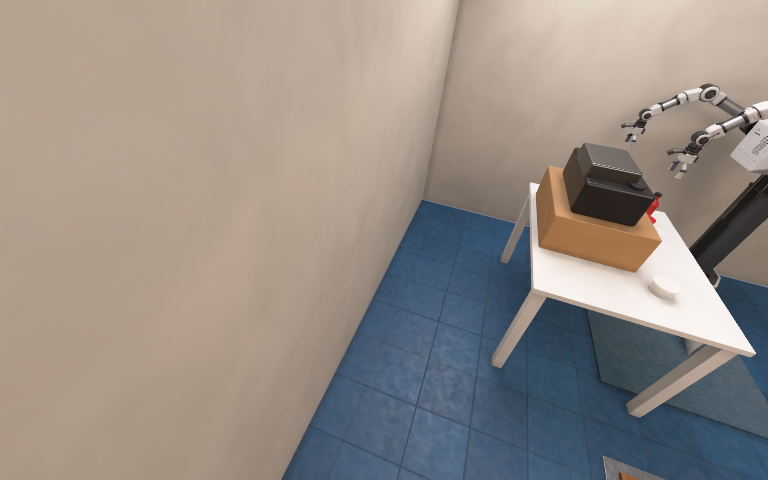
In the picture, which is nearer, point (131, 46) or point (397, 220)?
point (131, 46)

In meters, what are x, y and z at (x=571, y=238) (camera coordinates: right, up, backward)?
(0.969, 0.008, -1.592)

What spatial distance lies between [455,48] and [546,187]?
140.5cm

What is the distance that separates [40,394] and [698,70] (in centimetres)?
333.5

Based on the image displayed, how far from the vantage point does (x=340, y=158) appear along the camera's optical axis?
106.2cm

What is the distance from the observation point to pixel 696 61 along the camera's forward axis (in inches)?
80.65

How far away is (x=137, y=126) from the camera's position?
416 millimetres

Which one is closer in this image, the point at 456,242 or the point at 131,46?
the point at 131,46

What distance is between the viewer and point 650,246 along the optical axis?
1480mm

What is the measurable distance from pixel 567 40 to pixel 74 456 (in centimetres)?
304.5

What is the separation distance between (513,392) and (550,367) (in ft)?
1.111

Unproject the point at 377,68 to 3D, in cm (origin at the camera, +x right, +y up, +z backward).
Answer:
(-2.4, 64.2, -115.3)

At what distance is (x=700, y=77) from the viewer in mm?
2087

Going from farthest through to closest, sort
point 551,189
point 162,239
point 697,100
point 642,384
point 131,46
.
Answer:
point 697,100 → point 642,384 → point 551,189 → point 162,239 → point 131,46

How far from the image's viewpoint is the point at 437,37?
6.362 feet

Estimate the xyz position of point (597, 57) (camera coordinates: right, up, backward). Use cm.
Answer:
(152.9, 130.7, -220.5)

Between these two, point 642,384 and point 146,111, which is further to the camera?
point 642,384

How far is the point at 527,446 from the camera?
1602 mm

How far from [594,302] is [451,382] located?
2.948 ft

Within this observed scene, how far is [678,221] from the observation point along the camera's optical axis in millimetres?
2653

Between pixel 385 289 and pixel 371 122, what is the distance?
1389 mm

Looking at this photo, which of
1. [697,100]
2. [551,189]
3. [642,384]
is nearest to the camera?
[551,189]

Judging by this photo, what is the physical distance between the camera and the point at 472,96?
262.4 centimetres
